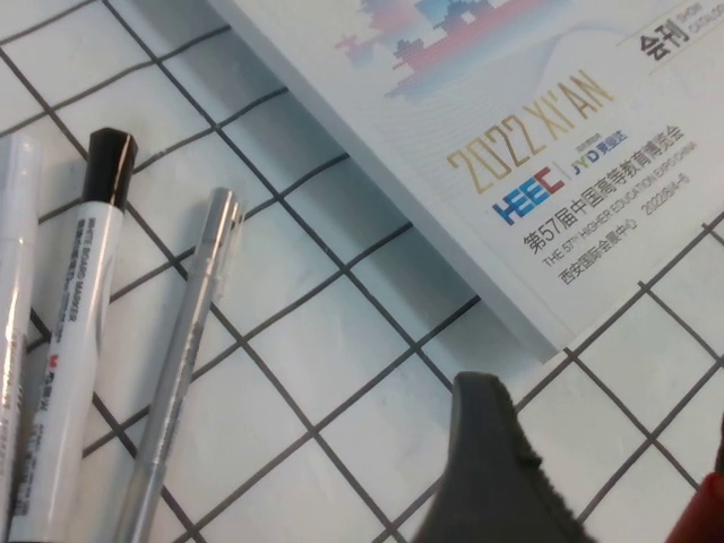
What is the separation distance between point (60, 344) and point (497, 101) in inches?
6.99

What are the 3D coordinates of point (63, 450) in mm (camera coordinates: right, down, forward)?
(-83, 48, 197)

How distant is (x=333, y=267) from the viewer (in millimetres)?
253

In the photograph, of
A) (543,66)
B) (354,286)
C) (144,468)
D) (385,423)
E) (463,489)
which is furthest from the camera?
(543,66)

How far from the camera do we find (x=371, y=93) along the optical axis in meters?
0.256

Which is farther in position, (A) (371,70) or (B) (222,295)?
(A) (371,70)

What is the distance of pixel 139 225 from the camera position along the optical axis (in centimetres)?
24.6

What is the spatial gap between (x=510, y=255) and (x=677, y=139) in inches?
3.72

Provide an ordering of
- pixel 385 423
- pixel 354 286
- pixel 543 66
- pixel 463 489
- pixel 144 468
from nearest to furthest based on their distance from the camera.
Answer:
pixel 463 489
pixel 144 468
pixel 385 423
pixel 354 286
pixel 543 66

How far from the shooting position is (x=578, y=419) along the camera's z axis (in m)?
0.245

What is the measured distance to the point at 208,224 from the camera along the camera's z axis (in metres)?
0.244

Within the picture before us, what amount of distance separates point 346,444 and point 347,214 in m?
0.088

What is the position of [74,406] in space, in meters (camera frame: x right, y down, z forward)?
(-0.082, 0.037, 0.203)

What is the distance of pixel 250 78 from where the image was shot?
0.284 metres

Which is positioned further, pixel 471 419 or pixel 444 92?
pixel 444 92

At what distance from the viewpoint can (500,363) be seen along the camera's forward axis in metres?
0.248

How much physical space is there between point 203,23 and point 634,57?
0.181 m

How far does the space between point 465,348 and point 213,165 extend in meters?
0.118

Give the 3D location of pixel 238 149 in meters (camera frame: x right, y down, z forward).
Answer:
(-0.046, -0.051, 0.268)

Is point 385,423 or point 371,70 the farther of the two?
point 371,70

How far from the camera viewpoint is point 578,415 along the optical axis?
0.246m

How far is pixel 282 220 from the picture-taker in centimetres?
25.8

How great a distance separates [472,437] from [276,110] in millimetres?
215
